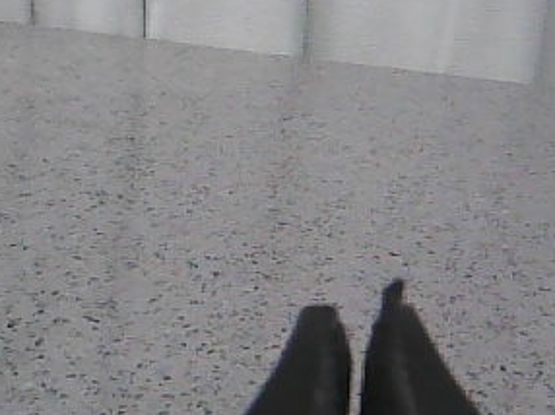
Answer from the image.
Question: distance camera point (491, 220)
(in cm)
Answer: About 42.1 centimetres

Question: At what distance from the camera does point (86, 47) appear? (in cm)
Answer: About 59.9 centimetres

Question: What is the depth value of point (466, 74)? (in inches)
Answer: About 24.1 inches

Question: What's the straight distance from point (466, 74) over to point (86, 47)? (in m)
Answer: About 0.242 metres

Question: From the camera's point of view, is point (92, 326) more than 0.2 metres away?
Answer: Yes

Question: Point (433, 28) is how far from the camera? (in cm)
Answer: About 60.7 centimetres

